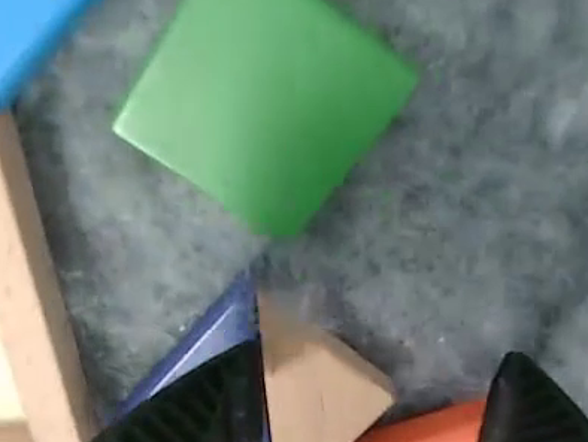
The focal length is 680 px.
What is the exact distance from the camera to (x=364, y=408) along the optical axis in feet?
0.416

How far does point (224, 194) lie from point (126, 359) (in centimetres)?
4.6

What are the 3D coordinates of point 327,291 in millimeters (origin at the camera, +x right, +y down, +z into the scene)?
(6, 13, 127)

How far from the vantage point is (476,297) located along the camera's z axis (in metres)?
0.125

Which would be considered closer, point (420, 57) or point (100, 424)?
point (420, 57)

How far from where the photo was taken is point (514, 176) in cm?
11.5

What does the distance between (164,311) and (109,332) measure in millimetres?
12

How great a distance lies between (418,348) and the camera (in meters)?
0.131

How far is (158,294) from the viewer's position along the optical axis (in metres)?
0.130

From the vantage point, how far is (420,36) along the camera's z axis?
0.108 m

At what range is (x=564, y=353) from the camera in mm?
129

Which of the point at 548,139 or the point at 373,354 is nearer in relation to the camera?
the point at 548,139

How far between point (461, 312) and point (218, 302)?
0.046 meters

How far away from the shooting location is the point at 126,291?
0.130m

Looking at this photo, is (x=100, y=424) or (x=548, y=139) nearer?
(x=548, y=139)

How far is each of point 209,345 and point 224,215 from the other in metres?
0.024

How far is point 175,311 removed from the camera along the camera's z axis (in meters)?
0.131

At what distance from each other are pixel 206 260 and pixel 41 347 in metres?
0.034

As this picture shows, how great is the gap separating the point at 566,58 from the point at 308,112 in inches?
1.60

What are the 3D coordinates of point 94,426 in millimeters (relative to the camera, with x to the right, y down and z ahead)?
(-41, 43, 139)

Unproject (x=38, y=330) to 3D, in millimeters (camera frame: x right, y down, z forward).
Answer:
(-46, 20, 122)
